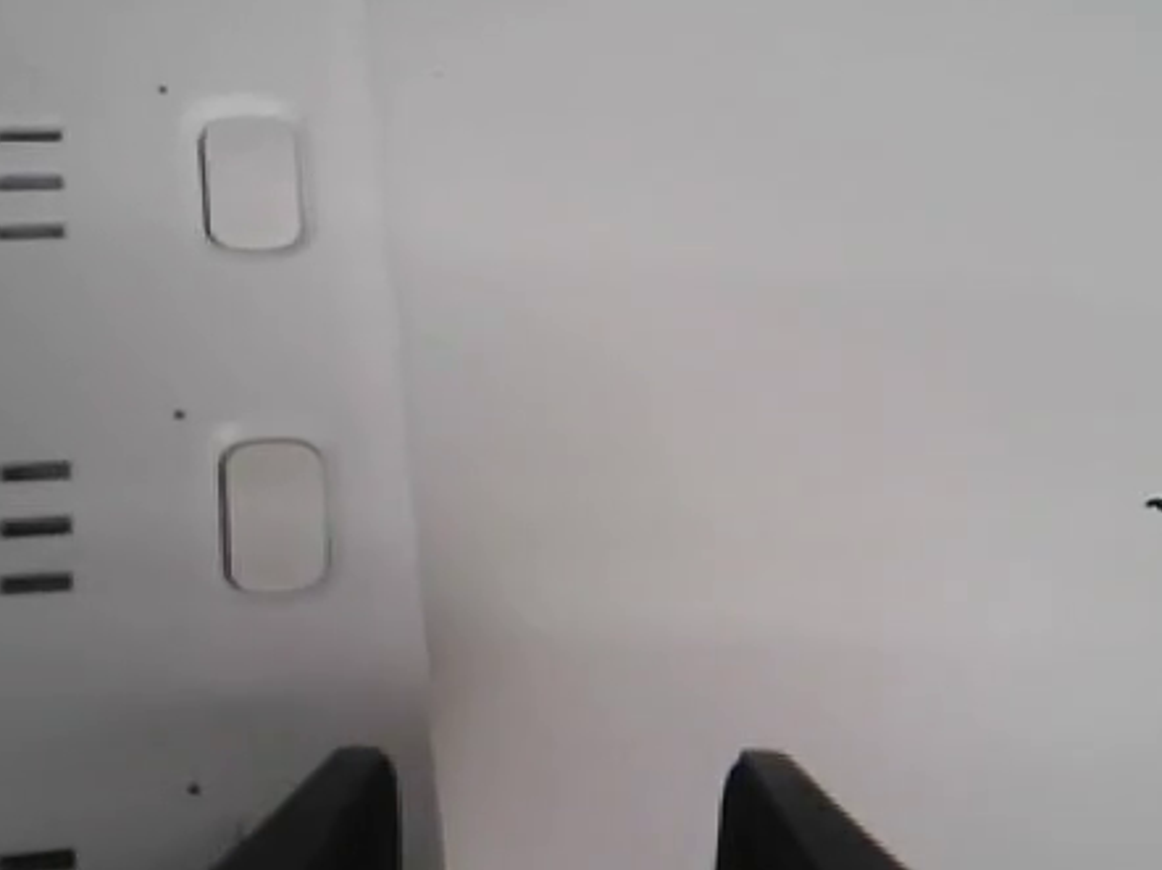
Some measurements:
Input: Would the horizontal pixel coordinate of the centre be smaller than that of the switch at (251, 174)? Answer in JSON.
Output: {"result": "no"}
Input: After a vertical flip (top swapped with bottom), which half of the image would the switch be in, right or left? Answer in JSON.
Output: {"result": "left"}
